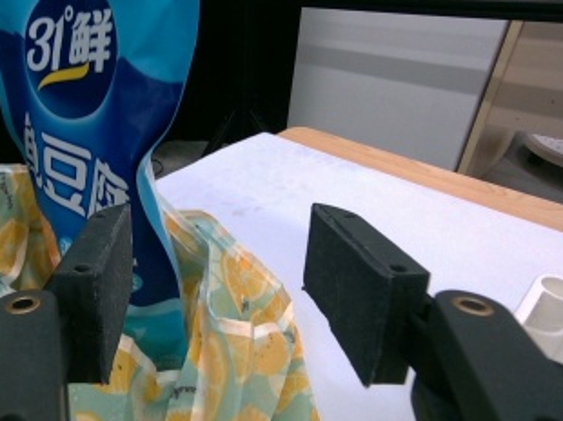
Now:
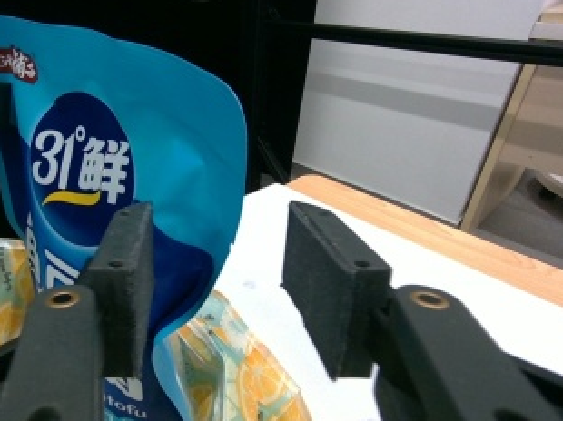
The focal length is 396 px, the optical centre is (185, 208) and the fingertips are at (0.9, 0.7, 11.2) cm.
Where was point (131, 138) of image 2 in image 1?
[112, 3]
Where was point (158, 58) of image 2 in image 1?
out of view
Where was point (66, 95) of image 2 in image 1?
out of view
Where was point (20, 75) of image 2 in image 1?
out of view
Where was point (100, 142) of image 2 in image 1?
[86, 15]
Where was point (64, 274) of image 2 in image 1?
[61, 152]
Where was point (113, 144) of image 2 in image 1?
[97, 14]
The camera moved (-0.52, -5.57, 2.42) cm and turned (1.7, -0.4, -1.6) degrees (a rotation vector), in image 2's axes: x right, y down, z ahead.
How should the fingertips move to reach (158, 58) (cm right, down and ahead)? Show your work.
Same point in image 1: out of view, so can't triangulate
Depth by eye ≈ 12.8 cm
Right of the camera = (x - centre x) × depth / focal length = (158 - 185) × 12.8 / 396 = -0.9 cm
Down from the camera = (y - centre y) × depth / focal length = (58 - 208) × 12.8 / 396 = -4.8 cm
From the fingertips = (right, down, depth) - fingertips = (-0.9, -4.8, 12.8) - (0.9, 0.7, 11.2) = (-1.8, -5.5, 1.6) cm
Between the fingers? no
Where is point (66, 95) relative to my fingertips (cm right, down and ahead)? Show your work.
Same point in image 1: out of view, so can't triangulate
Depth by eye ≈ 16.7 cm
Right of the camera = (x - centre x) × depth / focal length = (66 - 185) × 16.7 / 396 = -5.0 cm
Down from the camera = (y - centre y) × depth / focal length = (95 - 208) × 16.7 / 396 = -4.8 cm
From the fingertips = (right, down, depth) - fingertips = (-5.0, -4.8, 16.7) - (0.9, 0.7, 11.2) = (-5.9, -5.5, 5.5) cm
Between the fingers? no
